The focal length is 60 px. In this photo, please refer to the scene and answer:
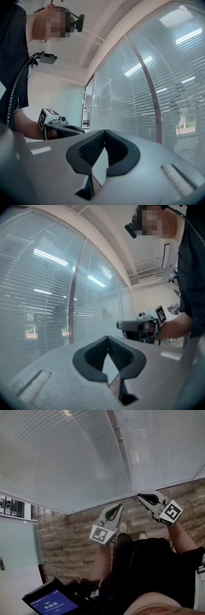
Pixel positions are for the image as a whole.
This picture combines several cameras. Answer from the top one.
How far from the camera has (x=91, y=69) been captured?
1.934 meters

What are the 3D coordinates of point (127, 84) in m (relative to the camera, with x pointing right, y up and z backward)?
(0.250, 0.176, -0.552)

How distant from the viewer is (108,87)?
0.856m

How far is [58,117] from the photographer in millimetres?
223

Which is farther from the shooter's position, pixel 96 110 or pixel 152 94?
pixel 96 110

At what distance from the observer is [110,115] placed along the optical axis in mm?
710

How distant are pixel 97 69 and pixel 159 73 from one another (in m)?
1.434

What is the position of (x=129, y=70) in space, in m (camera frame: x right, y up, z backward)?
(0.280, 0.338, -0.550)

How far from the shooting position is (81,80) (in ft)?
7.949

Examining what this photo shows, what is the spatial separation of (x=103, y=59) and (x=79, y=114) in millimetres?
1745

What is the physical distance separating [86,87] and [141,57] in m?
2.088

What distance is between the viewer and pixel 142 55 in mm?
400

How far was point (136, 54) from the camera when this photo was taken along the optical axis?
452 millimetres

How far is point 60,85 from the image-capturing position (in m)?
1.870

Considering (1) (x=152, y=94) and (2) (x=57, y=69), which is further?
(2) (x=57, y=69)

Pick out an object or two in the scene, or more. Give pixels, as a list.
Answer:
- blinds (179, 88)

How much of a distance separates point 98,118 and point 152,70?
90.8cm

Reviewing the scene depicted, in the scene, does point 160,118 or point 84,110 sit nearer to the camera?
point 160,118
